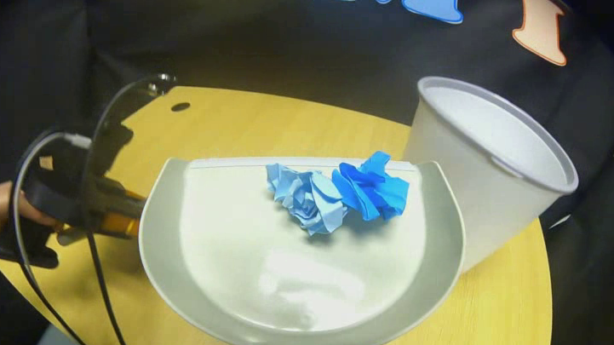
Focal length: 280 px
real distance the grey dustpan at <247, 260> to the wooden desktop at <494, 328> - 37 centimeters.
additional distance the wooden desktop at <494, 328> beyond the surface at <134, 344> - 5 centimeters.
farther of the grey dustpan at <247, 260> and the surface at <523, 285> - The surface at <523, 285>.
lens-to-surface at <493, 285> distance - 33 centimeters.
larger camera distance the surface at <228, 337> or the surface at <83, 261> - The surface at <83, 261>.
